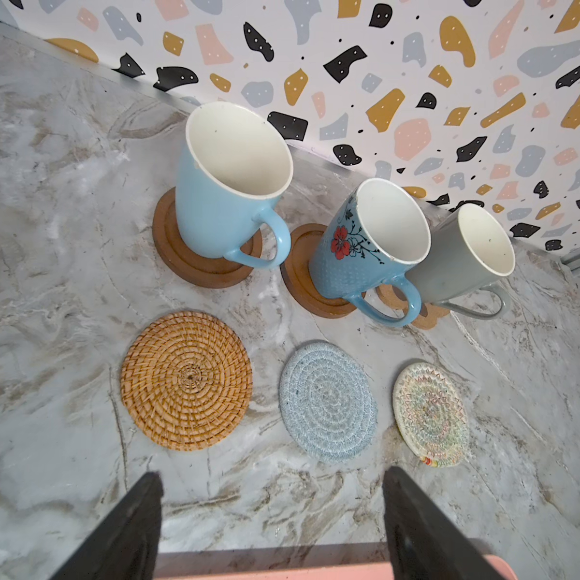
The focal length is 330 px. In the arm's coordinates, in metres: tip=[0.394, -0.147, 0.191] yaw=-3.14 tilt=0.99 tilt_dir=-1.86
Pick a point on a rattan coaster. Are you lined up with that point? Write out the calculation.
Rattan coaster: pixel (185, 373)
Where the gripper would land if lowered straight down: (170, 488)
Offset right in the image ≈ 0.000 m
Offset up in the image ≈ 0.078 m
Image right, in the arm's axes = (cos(yaw), sin(yaw)) = (cos(-3.14), sin(-3.14)) = (-1.000, -0.002)
Image up, in the arm's axes = (-sin(yaw), cos(yaw)) = (0.002, -1.000)
Move = offset right · image right + offset up · image up = 0.000 · (-1.000, -0.002) + 0.078 · (0.002, -1.000) = (0.000, -0.078) m
New position = tip + move = (0.394, -0.147) + (0.000, -0.078) = (0.394, -0.225) m
Length of the move = √(0.000² + (-0.078)²) = 0.078 m
Lined up (within 0.02 m)? 0.078 ≥ 0.02, so no
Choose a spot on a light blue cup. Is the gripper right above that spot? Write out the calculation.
Light blue cup: pixel (236, 162)
Where the gripper would land if lowered straight down: (170, 488)
Offset right in the image ≈ 0.011 m
Offset up in the image ≈ 0.232 m
Image right, in the arm's axes = (cos(yaw), sin(yaw)) = (cos(-3.14), sin(-3.14)) = (-1.000, -0.002)
Image up, in the arm's axes = (-sin(yaw), cos(yaw)) = (0.002, -1.000)
Move = offset right · image right + offset up · image up = 0.011 · (-1.000, -0.002) + 0.232 · (0.002, -1.000) = (-0.011, -0.232) m
New position = tip + move = (0.394, -0.147) + (-0.011, -0.232) = (0.383, -0.379) m
Length of the move = √((-0.011)² + (-0.232)²) = 0.232 m
Lined up (within 0.02 m)? 0.232 ≥ 0.02, so no
